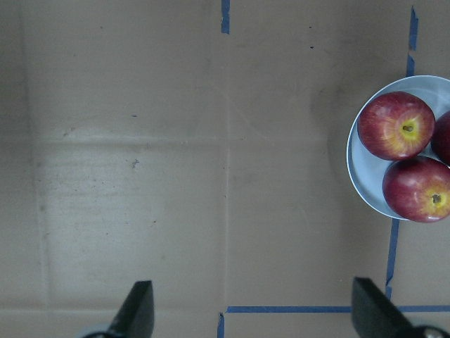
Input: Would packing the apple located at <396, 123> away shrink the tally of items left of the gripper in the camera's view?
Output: no
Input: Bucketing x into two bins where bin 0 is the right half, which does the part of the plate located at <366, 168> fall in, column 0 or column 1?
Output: column 0
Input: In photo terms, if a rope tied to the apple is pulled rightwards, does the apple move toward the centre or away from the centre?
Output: away from the centre
